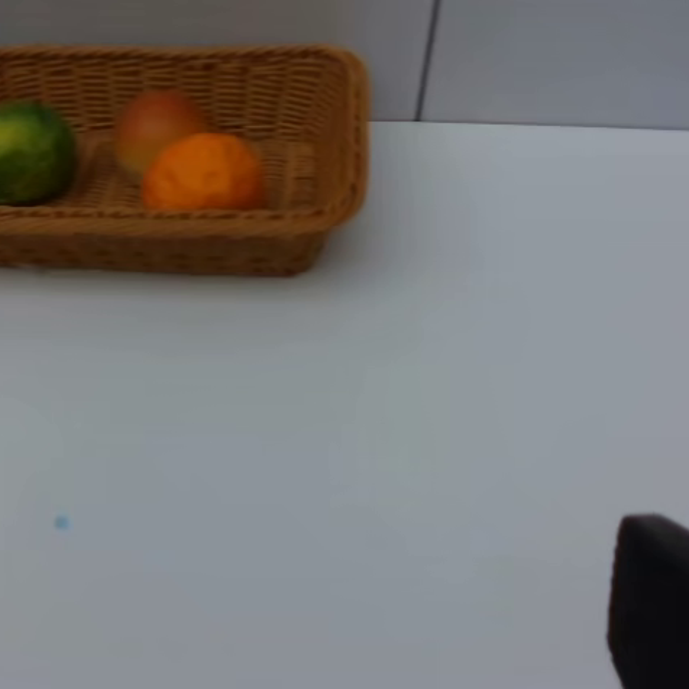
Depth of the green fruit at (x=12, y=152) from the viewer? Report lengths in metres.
0.54 m.

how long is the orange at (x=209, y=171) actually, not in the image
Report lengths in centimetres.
7 cm.

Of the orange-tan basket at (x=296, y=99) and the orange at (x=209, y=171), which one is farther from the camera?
The orange-tan basket.

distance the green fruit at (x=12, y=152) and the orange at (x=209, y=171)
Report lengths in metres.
0.13 m.

